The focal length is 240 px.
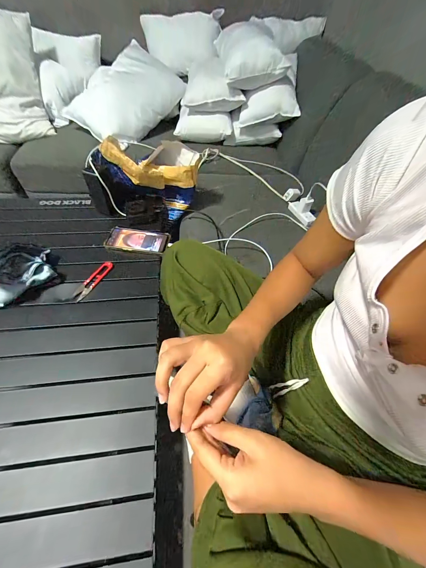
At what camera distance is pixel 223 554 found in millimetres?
243

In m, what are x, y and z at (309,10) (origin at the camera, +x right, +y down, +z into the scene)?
(0.460, -1.304, 1.134)

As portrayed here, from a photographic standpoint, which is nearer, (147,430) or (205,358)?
(205,358)

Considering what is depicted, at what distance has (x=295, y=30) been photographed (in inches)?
44.08

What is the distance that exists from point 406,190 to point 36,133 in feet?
4.710

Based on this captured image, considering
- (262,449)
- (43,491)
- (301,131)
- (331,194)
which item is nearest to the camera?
(262,449)

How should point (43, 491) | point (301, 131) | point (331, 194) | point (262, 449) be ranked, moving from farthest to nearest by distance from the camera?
point (301, 131) → point (43, 491) → point (331, 194) → point (262, 449)

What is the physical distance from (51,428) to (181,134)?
1189 mm

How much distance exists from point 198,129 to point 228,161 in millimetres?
221

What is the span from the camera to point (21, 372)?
0.440 m

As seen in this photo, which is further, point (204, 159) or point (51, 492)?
point (204, 159)

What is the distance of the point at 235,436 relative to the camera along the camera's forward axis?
229 millimetres

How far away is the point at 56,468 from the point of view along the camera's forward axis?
36.0 cm

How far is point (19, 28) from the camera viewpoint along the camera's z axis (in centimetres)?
94.1

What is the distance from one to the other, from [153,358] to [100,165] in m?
0.574

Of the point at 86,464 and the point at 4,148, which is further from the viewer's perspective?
the point at 4,148

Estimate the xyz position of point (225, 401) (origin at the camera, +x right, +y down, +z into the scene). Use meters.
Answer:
(0.013, 0.120, 0.243)

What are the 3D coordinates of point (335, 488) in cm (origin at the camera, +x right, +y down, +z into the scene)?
(10.2, 17.1, 19.8)

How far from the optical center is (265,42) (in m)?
0.919

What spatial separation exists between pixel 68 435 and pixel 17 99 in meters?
1.369

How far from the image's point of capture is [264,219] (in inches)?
31.80

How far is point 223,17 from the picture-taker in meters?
1.086

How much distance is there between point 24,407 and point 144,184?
24.01 inches
